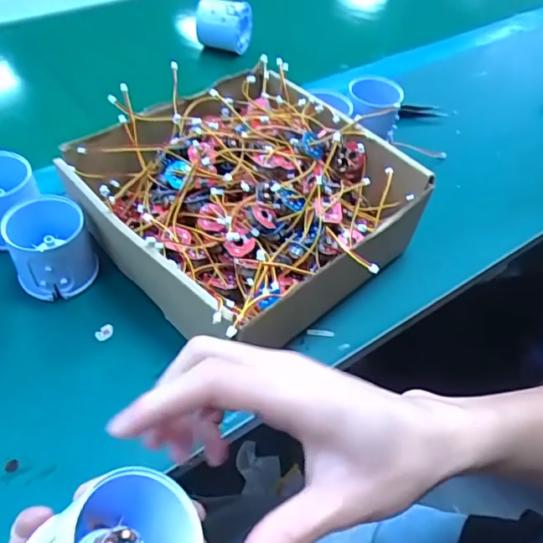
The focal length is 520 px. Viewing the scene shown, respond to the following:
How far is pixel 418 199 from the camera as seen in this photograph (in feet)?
1.205

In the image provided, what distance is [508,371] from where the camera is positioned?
0.741m

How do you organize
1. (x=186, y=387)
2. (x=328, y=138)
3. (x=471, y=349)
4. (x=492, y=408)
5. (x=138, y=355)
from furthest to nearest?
(x=471, y=349)
(x=328, y=138)
(x=138, y=355)
(x=492, y=408)
(x=186, y=387)

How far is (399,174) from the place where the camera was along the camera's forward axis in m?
0.388

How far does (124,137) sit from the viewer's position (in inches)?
15.32

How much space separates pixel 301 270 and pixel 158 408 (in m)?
0.173

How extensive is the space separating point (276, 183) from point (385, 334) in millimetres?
134

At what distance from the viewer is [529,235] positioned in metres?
0.454

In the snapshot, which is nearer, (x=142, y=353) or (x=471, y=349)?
(x=142, y=353)

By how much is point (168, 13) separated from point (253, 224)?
41.9 centimetres

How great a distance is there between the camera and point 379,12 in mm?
1757

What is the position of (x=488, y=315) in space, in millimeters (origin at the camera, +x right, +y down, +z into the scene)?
(318, 64, 759)

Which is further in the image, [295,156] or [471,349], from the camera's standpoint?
[471,349]

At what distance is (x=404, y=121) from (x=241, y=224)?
0.266 meters

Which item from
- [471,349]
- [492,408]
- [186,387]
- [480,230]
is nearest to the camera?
[186,387]

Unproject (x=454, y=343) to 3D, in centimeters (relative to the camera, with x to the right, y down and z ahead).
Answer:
(27.0, 10.6, 76.6)

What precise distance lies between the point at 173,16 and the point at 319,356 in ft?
1.584

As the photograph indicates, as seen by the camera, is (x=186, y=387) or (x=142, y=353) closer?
(x=186, y=387)

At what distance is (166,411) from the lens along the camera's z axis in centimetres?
20.2

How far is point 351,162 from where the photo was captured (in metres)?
0.405

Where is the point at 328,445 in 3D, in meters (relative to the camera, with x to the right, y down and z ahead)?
(0.023, 0.071, 0.212)

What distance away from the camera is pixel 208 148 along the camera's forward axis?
0.394 m

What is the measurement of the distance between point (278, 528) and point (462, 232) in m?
0.331
